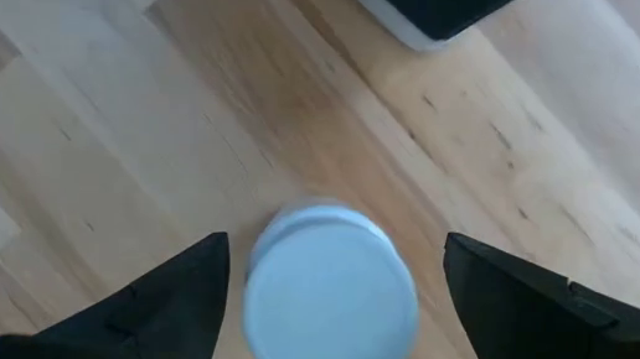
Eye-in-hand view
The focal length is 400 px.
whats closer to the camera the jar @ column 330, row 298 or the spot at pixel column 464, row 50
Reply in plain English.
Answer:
Going with the jar @ column 330, row 298.
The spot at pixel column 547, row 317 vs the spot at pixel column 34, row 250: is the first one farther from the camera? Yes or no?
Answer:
No.
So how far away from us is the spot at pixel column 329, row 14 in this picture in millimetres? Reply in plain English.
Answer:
About 153 mm.
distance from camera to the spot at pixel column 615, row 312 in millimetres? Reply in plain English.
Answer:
Approximately 65 mm.
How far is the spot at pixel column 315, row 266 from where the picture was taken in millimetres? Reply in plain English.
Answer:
The depth is 81 mm.
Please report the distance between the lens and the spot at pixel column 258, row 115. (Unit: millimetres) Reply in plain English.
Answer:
The spot at pixel column 258, row 115 sits about 152 mm away.
